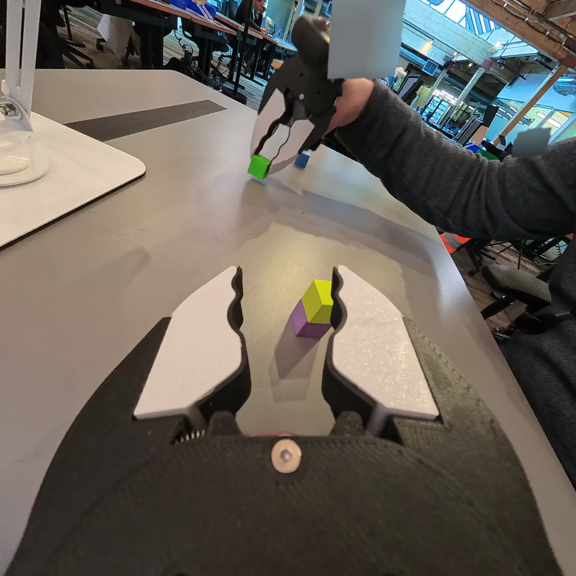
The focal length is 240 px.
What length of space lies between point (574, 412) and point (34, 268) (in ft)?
1.677

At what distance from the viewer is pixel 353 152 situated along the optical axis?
40.4 cm

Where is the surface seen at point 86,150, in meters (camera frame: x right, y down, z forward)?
(-0.225, -0.153, 0.269)

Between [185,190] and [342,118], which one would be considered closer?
[185,190]

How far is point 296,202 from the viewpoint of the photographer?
389 millimetres

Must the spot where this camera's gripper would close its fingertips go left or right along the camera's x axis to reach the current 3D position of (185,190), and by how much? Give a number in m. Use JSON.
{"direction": "left", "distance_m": 0.126}

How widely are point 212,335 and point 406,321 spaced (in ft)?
0.229

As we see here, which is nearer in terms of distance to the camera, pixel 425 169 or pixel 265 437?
pixel 265 437

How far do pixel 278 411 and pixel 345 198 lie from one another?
16.80 inches

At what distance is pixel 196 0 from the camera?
7.909 ft

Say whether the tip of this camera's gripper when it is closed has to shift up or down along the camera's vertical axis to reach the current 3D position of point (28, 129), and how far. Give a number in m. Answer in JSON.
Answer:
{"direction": "up", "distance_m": 0.151}

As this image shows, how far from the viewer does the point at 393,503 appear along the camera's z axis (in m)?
0.043

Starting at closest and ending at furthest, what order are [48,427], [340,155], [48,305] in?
[48,427]
[48,305]
[340,155]

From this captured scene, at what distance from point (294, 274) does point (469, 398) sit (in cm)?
21.3

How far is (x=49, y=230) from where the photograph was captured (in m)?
0.191

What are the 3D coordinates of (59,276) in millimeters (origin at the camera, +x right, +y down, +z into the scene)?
(-161, -8, 171)

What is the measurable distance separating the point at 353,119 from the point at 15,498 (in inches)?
18.82

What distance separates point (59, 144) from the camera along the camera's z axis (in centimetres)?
25.9

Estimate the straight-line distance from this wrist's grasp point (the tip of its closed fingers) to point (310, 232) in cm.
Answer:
21.3

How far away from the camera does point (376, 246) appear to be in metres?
0.390

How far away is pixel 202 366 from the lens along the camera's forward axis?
72 mm

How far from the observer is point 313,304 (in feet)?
0.621

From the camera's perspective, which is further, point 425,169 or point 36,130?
point 425,169

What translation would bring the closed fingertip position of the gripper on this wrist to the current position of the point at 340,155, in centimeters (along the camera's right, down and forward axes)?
(15.1, -36.8, 54.7)

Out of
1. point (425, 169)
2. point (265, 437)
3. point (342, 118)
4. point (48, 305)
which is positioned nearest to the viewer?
point (265, 437)

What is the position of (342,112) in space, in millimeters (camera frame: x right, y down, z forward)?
(77, -248, 342)

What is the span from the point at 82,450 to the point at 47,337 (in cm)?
13.4
